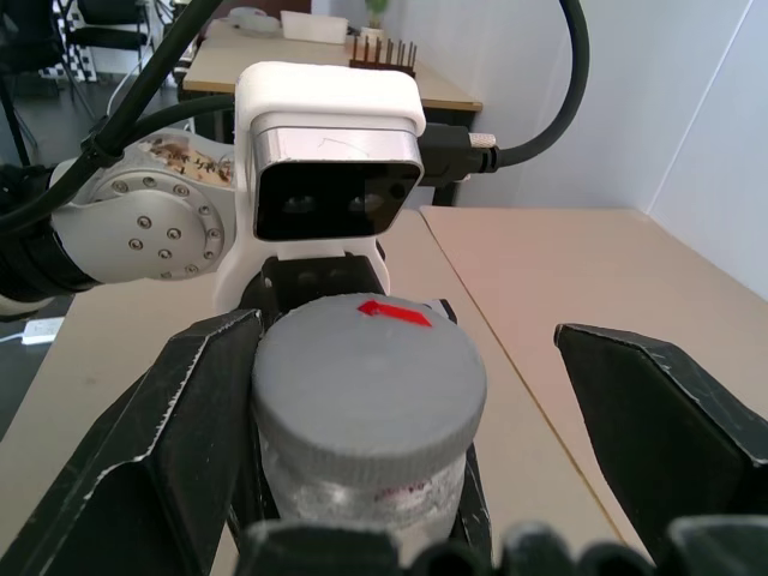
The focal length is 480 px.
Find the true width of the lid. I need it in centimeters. ~4.3 cm
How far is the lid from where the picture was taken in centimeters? ~8.7 cm
